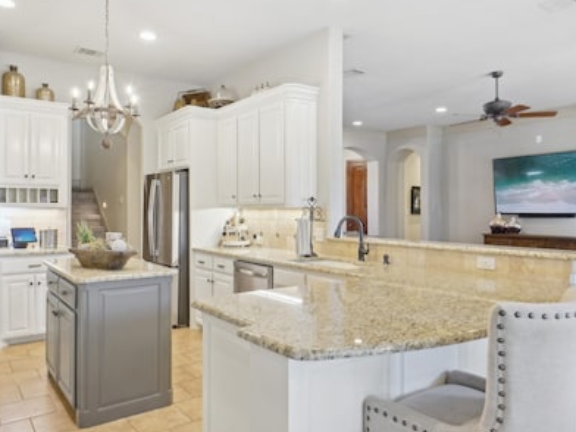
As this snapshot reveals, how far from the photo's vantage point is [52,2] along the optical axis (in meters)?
3.97

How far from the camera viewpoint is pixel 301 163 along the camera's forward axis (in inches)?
174

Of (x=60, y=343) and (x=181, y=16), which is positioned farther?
(x=181, y=16)

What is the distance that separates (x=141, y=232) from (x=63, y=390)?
10.1 ft

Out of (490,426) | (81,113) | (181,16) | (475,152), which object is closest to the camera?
(490,426)

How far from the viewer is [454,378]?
177 cm

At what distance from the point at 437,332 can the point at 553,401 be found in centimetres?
36

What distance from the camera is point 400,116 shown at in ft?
28.7

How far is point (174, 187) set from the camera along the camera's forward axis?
5.30 meters

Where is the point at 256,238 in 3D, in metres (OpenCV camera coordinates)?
(-0.37, 0.27, 5.55)

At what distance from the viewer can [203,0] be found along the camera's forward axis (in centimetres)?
388

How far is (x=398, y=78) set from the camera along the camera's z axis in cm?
624

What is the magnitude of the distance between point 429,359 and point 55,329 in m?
2.76

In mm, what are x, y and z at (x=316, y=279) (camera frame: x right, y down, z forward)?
(221, 498, 3660)

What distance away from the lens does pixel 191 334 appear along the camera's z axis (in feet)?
16.7

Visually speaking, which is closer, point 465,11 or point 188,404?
point 188,404

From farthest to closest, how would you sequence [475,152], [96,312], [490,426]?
[475,152] → [96,312] → [490,426]

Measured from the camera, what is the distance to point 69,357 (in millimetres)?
3000

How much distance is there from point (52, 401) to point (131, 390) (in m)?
0.70

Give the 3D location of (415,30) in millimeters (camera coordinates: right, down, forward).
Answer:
(1199, -1752, 4548)

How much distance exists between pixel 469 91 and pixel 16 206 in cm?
608

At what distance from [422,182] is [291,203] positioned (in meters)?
5.92

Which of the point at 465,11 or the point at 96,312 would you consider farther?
the point at 465,11
